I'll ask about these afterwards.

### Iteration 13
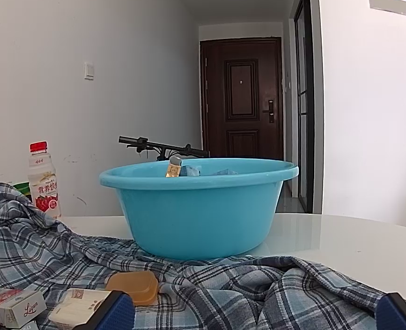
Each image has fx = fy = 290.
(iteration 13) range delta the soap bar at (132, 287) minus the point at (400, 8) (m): -0.97

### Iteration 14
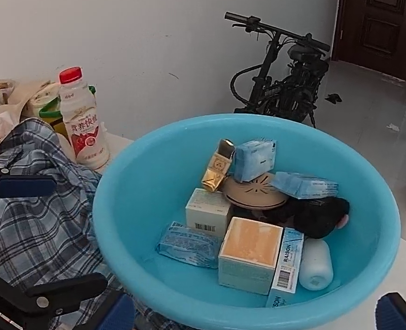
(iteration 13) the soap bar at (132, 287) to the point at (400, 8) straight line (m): 1.92

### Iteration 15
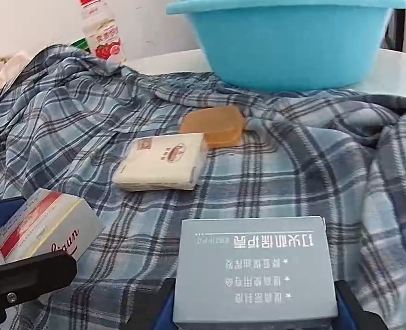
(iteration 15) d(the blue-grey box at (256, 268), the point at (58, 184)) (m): 0.26
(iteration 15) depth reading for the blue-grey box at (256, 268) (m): 0.10
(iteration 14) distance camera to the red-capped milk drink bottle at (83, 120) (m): 0.47
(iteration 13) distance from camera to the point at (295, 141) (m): 3.34
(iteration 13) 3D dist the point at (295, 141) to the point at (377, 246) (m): 3.11
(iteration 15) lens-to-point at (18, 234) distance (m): 0.14
